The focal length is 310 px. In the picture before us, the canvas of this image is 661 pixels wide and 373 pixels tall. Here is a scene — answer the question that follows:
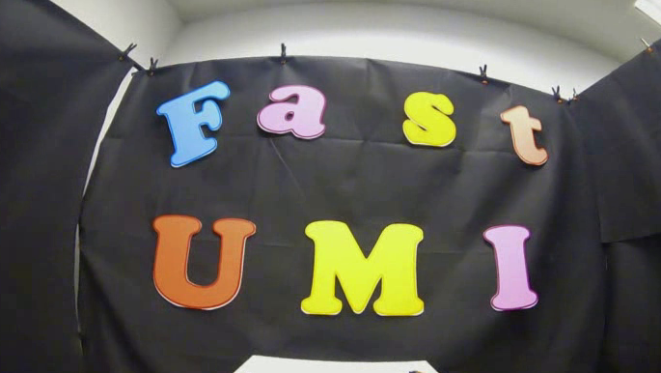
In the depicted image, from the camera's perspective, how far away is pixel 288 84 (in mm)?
1038

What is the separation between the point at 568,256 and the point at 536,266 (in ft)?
0.484

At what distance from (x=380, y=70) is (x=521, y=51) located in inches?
35.03

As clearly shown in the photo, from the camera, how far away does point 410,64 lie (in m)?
1.099

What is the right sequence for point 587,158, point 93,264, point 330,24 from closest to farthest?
point 93,264, point 587,158, point 330,24

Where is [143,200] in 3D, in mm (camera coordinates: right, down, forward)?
(-569, 21, 821)

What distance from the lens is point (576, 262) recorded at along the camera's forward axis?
74.9 centimetres

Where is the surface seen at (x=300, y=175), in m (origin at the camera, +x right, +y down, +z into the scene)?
(-0.088, -0.039, 0.907)

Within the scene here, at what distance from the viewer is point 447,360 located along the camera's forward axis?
26.09 inches

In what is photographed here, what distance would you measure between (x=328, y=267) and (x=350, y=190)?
259mm

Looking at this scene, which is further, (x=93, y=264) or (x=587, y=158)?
(x=587, y=158)

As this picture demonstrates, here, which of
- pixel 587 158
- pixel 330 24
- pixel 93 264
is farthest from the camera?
pixel 330 24

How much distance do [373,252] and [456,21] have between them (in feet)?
4.667

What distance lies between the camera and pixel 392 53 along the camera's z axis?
115.2cm

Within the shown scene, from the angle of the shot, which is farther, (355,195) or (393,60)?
(393,60)

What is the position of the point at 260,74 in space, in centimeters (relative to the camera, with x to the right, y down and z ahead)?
(-25.3, -47.4, 105.3)

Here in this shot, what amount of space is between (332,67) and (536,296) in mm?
1102

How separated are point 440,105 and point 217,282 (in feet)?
3.181

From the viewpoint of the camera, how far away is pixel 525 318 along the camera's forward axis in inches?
27.48

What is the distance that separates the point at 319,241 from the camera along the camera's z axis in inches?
32.35

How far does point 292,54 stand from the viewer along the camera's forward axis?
1.121 meters

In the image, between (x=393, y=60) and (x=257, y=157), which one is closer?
(x=257, y=157)

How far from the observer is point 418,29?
4.101 feet
